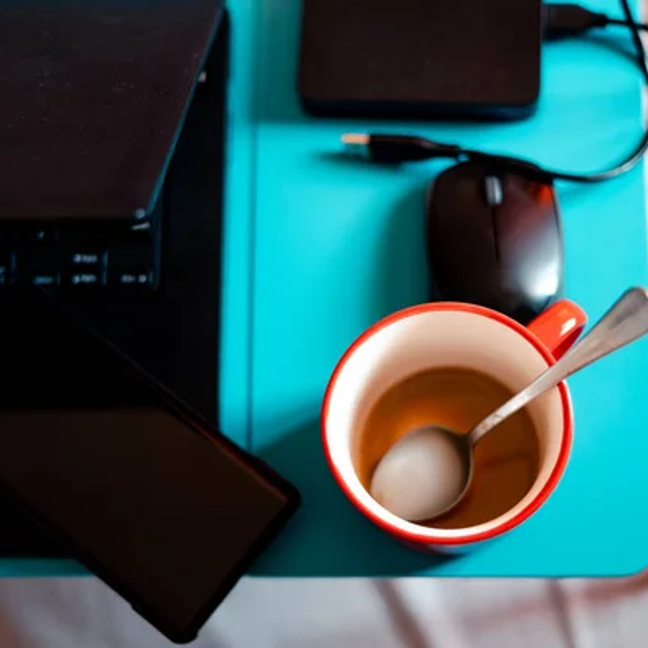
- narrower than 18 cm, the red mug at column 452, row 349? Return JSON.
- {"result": true}
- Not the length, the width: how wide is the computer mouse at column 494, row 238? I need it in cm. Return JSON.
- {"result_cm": 5.8}
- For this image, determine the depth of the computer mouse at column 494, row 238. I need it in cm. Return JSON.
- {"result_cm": 54.0}
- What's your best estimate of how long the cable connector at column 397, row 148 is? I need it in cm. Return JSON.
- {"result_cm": 5.0}
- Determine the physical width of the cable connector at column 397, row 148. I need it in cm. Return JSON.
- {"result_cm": 1.2}
